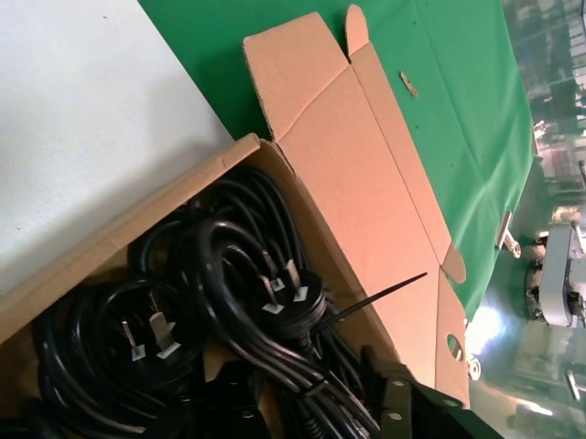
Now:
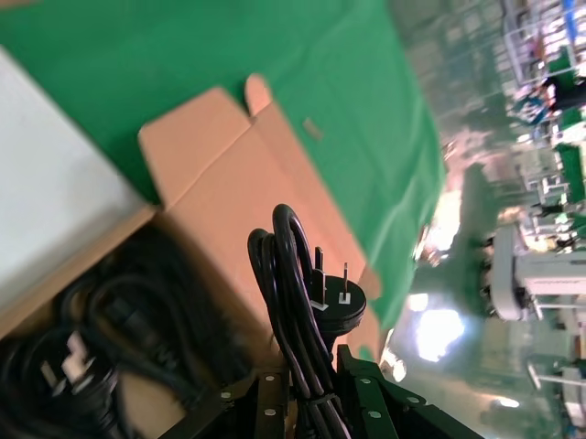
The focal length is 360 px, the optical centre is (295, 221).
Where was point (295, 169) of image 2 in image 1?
[389, 126]
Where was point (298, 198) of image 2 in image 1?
[391, 160]
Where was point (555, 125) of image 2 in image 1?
out of view
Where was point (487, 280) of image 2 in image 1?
[535, 281]
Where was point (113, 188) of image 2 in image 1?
[200, 119]
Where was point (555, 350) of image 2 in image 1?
out of view
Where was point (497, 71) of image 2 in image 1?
[570, 56]
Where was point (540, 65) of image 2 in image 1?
out of view
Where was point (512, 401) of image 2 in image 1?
[545, 408]
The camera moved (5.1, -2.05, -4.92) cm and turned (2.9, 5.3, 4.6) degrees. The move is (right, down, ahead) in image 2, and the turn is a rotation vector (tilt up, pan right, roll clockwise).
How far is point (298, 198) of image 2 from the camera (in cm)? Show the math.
In image 1: (391, 160)
Lens distortion: small
With the camera's turn undone = (391, 160) rotated by (-2.9, -5.3, -4.6) degrees = (351, 174)
Parallax in x = 351 - 298 = 53 px
Pixels from centre = 351 - 295 = 56 px
Depth = (focal length * move right - pixels from centre * move ahead) / parallax = (360 * 5.1 - 56 * (-4.92)) / 53 = (1836 - (-275.52)) / 53 = 2111.52 / 53 = 39.8 cm
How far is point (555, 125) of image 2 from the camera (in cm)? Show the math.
In image 1: out of view, so can't triangulate
Depth ≈ 580.2 cm
